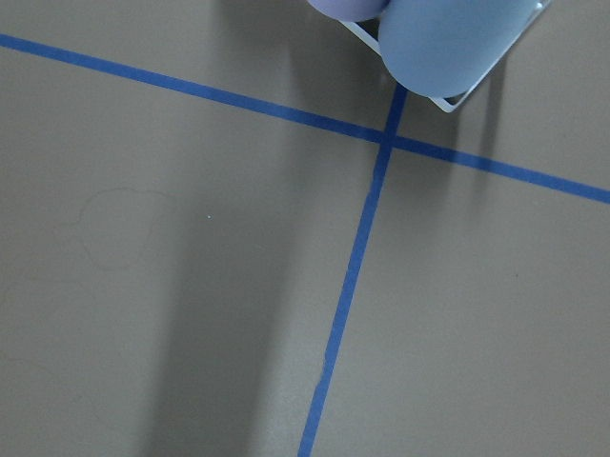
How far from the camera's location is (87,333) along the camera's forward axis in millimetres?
379

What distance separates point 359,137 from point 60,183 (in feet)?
0.865

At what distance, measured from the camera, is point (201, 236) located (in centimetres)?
37.7

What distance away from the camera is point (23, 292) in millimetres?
383

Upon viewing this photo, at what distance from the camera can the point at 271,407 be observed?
0.369 metres

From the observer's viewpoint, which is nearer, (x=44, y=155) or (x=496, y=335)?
(x=496, y=335)

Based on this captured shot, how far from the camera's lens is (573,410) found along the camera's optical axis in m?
0.356

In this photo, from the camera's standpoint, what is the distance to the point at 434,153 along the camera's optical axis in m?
0.369

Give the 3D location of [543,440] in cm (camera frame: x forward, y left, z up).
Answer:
(35.6, -19.4, -17.4)

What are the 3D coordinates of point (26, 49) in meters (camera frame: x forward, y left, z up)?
(0.391, 0.249, 0.158)

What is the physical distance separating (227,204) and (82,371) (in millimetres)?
191

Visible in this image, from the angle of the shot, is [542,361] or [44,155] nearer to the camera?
[542,361]

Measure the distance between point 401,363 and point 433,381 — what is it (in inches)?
1.16

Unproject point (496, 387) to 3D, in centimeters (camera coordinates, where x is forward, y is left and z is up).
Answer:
(36.0, -15.6, -13.2)

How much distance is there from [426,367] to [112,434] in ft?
0.893

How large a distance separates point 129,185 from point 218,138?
0.289 feet

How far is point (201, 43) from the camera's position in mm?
383

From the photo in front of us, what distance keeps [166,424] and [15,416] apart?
5.27 inches

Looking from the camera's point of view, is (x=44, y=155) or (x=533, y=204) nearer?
(x=533, y=204)

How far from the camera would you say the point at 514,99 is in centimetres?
36.7

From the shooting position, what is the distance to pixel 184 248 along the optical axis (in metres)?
0.377
